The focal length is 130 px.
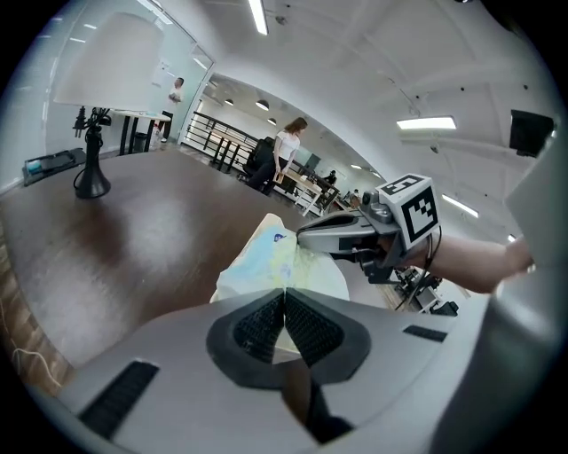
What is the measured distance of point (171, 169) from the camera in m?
0.413

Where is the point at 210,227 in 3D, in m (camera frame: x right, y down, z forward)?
(-0.187, 0.008, 0.317)

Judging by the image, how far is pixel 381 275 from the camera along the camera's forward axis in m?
0.174

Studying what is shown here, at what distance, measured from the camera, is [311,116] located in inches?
103.80

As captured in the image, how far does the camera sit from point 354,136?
2.826 meters

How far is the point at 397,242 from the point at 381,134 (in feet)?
14.202

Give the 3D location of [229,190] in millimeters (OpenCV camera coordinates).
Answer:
(-234, -147, 543)

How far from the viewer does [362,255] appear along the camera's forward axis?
0.185 m

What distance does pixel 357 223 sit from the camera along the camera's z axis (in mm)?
165

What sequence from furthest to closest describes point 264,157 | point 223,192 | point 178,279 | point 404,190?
point 264,157 → point 223,192 → point 178,279 → point 404,190

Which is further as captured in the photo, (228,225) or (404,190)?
(228,225)

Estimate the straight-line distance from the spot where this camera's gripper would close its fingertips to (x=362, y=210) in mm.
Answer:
158

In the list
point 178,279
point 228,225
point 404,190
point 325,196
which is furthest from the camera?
point 325,196

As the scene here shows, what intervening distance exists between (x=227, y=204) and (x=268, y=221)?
0.231 metres

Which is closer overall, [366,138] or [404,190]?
[404,190]

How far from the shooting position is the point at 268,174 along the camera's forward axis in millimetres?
2008

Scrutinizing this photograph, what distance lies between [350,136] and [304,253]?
12.661 feet

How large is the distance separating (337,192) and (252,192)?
11.690ft

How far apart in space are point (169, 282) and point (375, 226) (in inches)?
12.03

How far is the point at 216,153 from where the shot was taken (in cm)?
267.6

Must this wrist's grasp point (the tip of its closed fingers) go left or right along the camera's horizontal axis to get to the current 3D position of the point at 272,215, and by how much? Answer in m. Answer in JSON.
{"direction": "left", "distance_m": 0.036}

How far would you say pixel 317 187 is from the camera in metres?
2.735

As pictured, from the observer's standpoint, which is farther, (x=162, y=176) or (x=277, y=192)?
(x=277, y=192)

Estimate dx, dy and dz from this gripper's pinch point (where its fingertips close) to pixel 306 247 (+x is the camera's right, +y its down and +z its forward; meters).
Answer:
(0.024, -0.020, 0.077)

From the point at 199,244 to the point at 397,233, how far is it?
1.111ft

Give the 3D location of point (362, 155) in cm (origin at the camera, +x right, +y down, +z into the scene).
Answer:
(210.4, -184.5, 306.4)

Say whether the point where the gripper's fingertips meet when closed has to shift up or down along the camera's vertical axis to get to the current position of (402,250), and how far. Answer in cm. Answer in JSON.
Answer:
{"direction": "up", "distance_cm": 2.2}
